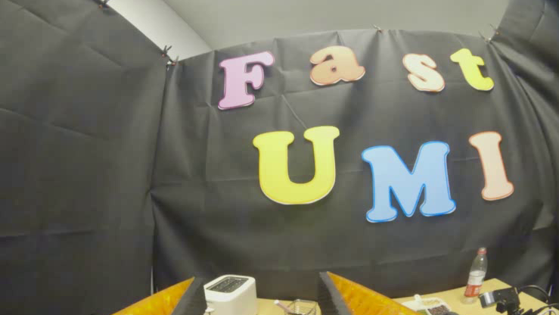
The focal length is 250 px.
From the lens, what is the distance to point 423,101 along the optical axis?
93.2 centimetres

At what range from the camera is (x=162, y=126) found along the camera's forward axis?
3.833ft

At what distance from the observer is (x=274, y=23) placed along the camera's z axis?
2431 millimetres

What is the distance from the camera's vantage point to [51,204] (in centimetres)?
52.9

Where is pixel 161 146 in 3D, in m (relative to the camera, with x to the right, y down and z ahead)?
(-0.593, -0.071, 1.118)

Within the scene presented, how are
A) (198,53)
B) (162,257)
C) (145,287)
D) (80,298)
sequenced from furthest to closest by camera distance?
(198,53)
(162,257)
(145,287)
(80,298)

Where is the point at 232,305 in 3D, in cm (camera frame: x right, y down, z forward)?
(-12.2, 47.2, 55.4)

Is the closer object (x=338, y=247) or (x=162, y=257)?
(x=338, y=247)

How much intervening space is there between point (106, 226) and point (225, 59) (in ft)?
3.773

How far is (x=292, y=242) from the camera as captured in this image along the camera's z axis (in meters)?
0.893

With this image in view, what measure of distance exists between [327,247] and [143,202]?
0.839 metres

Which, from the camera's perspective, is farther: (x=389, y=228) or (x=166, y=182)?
(x=166, y=182)

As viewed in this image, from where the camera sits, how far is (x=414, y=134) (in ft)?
2.969

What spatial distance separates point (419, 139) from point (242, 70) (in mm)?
941

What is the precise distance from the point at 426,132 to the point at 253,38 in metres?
2.564

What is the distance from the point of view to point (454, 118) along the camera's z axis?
87.5 centimetres

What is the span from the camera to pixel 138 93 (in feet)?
3.484

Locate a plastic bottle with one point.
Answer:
(476, 273)

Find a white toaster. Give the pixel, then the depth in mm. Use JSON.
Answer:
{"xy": [227, 305], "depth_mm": 541}
